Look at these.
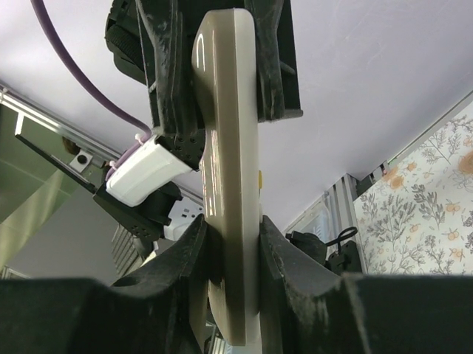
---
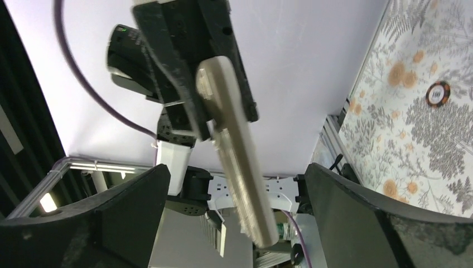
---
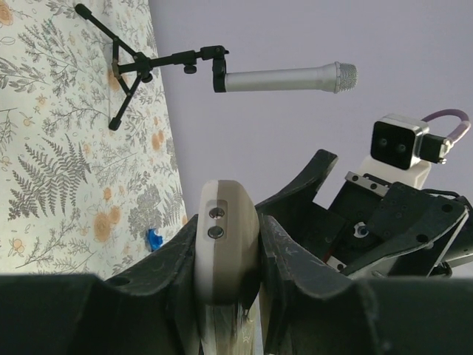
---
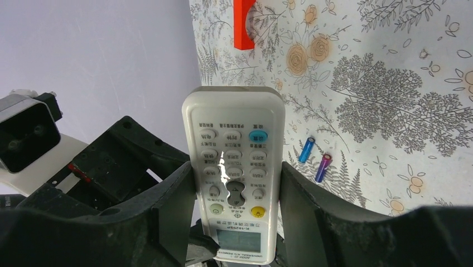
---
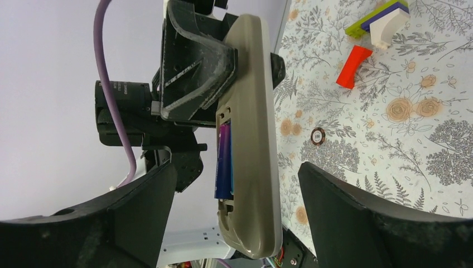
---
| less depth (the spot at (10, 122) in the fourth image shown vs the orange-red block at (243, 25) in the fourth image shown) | The spot at (10, 122) in the fourth image shown. |
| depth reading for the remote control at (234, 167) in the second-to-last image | 0.125 m. |
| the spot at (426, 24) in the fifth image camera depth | 0.363 m. |
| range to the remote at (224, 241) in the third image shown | 0.102 m. |
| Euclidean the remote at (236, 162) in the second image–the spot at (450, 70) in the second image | 0.382 m. |
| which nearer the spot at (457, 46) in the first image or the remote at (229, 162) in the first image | The remote at (229, 162) in the first image. |
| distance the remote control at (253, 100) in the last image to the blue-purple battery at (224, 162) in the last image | 0.039 m. |
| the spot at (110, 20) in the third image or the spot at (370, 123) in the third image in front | The spot at (110, 20) in the third image. |
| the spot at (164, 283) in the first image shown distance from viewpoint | 0.072 m. |
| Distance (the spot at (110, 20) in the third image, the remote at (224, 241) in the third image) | 0.622 m. |
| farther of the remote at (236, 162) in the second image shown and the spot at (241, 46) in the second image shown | The spot at (241, 46) in the second image shown. |
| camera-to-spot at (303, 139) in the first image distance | 0.738 m. |
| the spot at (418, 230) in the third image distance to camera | 0.228 m. |
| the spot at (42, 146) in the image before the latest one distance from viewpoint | 0.185 m. |
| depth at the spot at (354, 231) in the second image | 0.086 m. |
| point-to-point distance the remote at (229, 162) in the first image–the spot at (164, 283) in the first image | 0.049 m. |
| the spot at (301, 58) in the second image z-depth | 0.668 m. |
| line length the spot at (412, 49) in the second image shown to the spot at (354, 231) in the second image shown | 0.468 m. |
